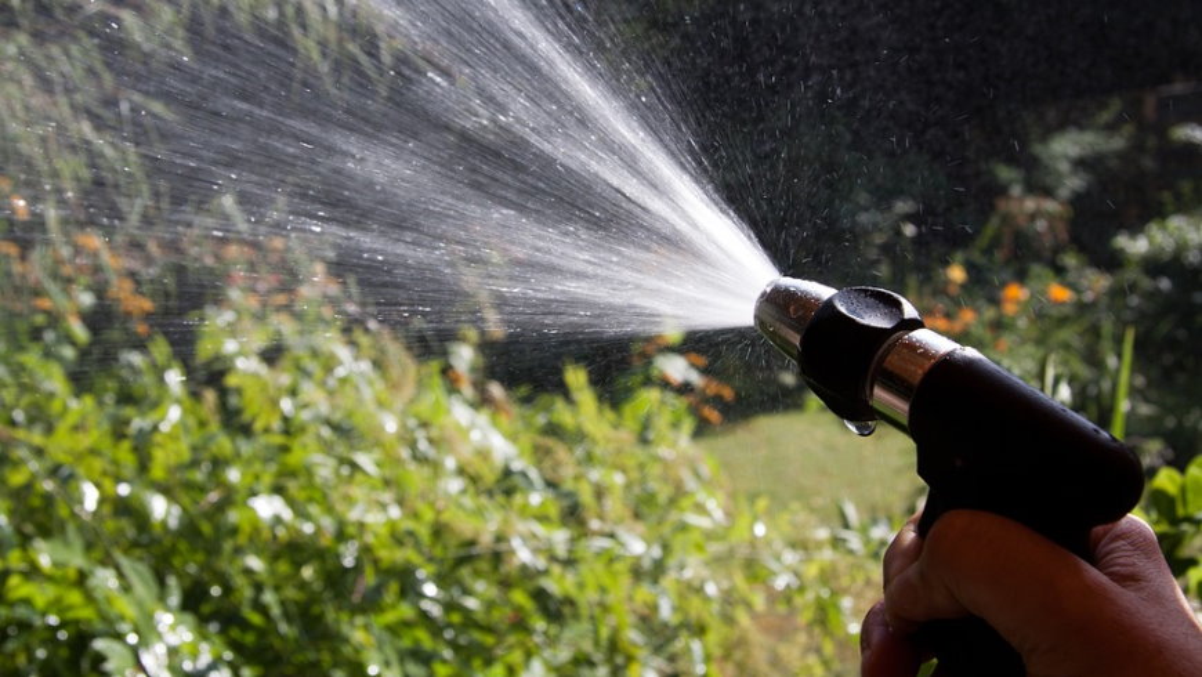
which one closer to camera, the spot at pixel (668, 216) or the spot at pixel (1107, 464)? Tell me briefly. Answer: The spot at pixel (1107, 464) is closer to the camera.
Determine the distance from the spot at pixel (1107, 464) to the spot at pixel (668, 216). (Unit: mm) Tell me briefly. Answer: Around 354 mm, point to point.
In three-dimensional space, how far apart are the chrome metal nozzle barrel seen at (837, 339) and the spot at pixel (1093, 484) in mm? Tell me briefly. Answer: Estimated: 95 mm.
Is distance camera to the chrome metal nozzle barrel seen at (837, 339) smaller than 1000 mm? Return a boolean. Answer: True
